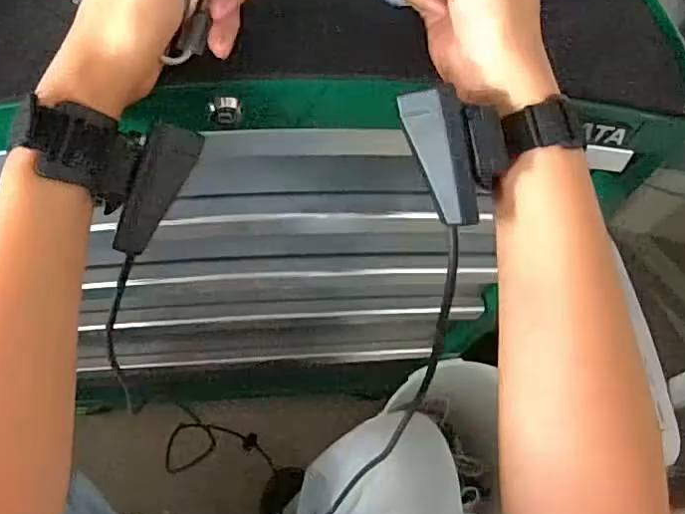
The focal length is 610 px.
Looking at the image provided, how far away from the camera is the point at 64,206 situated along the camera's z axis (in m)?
0.254

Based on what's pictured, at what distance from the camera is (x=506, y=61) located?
29.8cm

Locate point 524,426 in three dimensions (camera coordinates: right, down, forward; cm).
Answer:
(9.2, 8.0, 28.6)

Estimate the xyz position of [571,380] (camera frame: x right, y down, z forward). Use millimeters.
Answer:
(110, 54, 274)

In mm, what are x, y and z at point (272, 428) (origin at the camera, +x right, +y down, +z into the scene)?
(-115, 286, 990)

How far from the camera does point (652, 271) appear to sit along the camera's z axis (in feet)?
4.261

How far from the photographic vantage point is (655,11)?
1.451ft

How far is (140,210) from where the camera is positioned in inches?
11.65

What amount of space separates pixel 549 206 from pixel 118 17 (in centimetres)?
21.9

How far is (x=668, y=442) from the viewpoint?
792mm

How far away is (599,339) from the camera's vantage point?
0.274 m

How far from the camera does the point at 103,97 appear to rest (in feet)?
0.861

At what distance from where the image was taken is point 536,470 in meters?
0.276
